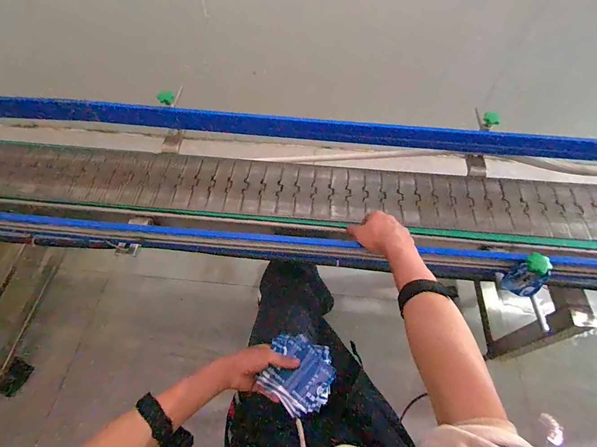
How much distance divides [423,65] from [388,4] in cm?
30.1

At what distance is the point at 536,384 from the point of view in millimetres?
1298

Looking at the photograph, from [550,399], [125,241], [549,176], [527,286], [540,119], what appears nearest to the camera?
[527,286]

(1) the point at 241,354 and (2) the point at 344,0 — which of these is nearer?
(1) the point at 241,354

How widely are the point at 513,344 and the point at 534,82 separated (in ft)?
3.54

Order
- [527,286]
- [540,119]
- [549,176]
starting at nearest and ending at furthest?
1. [527,286]
2. [549,176]
3. [540,119]

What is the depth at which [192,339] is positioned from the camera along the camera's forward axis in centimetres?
142.4

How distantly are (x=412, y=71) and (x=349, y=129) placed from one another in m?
0.88

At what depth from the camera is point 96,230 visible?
67.4 cm

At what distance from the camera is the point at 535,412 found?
4.114 ft

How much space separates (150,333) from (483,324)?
4.408 ft

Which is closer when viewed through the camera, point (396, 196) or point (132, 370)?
point (396, 196)

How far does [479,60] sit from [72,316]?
2.03 metres

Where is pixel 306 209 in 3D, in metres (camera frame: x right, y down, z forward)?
(0.018, -0.031, 0.710)

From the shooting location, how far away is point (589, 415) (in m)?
1.15

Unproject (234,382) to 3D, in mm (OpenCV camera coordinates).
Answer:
(-106, 265, 541)

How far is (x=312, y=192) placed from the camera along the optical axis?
737 mm

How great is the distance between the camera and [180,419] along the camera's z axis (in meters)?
0.49

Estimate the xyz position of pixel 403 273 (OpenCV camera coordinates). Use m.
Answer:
(0.148, 0.070, 0.456)

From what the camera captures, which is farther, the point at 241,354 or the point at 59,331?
the point at 59,331

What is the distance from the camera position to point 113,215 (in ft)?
2.25

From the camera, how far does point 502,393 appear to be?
1197mm

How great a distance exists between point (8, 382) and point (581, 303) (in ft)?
6.17
